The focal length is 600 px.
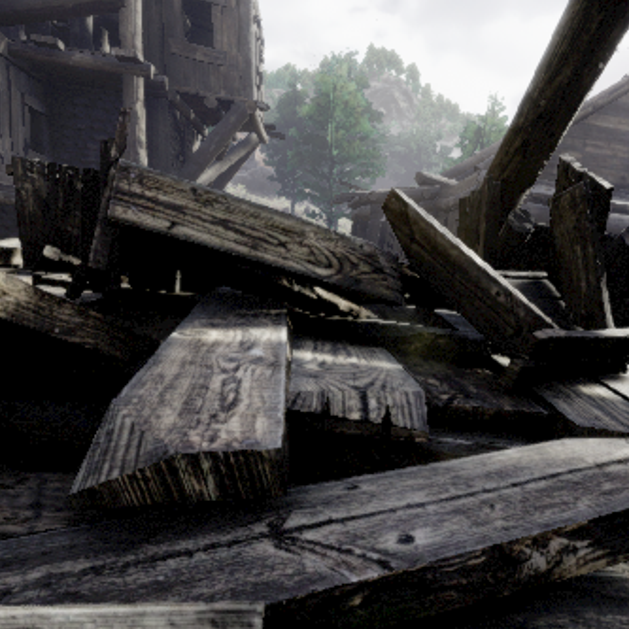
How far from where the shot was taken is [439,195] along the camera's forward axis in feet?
70.4

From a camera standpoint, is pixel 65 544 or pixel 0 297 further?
pixel 0 297

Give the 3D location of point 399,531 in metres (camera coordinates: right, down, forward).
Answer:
(0.15, 0.38, 1.01)

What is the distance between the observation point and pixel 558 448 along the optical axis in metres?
1.32

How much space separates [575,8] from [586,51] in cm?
30

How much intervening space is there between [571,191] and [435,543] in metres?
2.50

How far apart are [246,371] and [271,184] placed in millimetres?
86184

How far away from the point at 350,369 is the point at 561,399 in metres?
0.69

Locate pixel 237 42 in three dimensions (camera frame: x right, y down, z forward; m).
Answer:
(-1.71, -6.56, 17.13)

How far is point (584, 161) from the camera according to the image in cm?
1745

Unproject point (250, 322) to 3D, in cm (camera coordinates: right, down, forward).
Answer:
(-22, 4, 237)

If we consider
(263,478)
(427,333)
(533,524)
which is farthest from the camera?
(427,333)

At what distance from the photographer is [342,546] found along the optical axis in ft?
3.25

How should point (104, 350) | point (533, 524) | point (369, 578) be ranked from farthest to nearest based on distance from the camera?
point (104, 350), point (533, 524), point (369, 578)

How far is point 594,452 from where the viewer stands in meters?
1.26

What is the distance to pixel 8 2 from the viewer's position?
14.6m

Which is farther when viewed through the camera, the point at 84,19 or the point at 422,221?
the point at 84,19

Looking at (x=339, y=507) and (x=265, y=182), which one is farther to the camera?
(x=265, y=182)

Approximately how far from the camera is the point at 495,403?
1.77m

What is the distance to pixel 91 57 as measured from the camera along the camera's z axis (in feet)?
48.5

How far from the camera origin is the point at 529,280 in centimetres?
346

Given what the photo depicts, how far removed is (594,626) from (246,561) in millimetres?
643

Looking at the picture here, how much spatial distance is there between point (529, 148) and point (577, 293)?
2.84 metres
